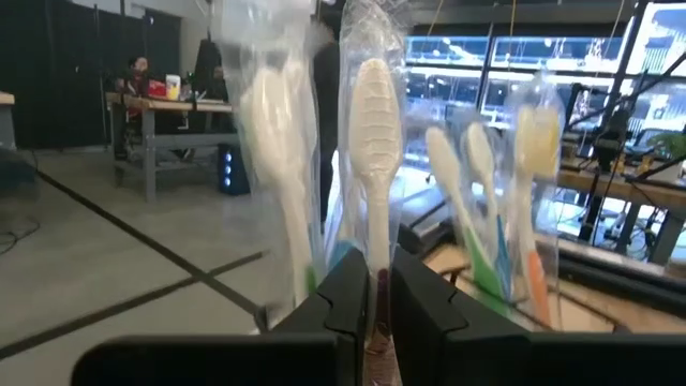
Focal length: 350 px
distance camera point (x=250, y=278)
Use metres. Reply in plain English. 2.0 metres.
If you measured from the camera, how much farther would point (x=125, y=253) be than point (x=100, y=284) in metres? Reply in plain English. Point (x=125, y=253) is 0.3 metres farther back.
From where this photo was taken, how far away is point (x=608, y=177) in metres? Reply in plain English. Roughly 1.4 metres.
